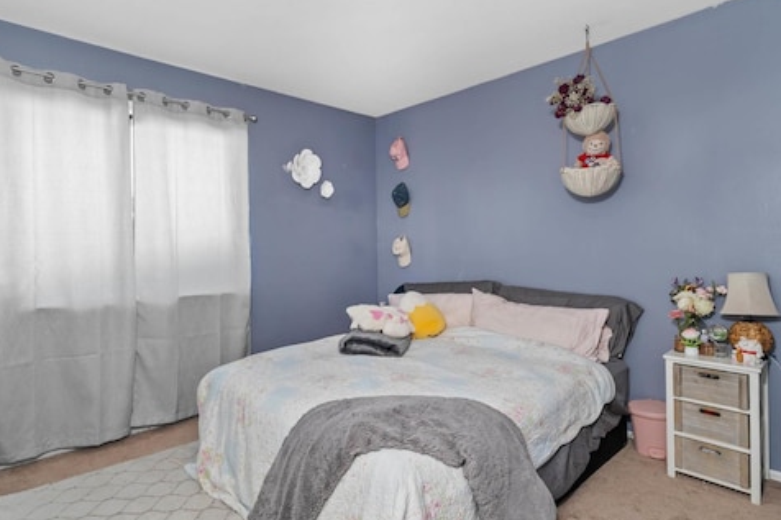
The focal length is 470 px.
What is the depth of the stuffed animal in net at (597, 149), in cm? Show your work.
Endpoints: (576, 165), (614, 155)
Real span ≈ 24.5 cm
Span in the image = √((614 - 576)² + (165 - 155)²) = 39 px
Distance from the camera = focal length · real span / span in the image = 470 · 24.5 / 39 = 295.3 cm
